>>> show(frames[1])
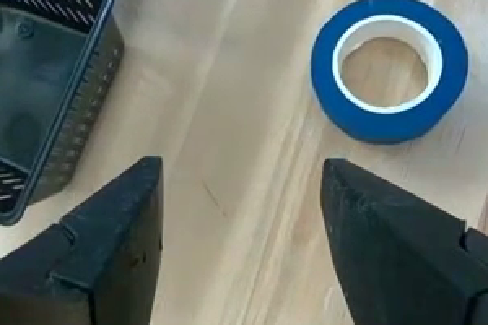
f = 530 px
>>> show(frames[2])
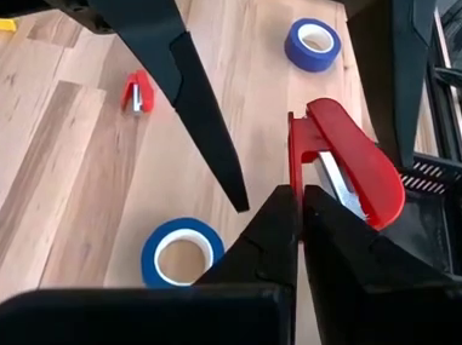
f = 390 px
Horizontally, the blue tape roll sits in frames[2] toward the right.
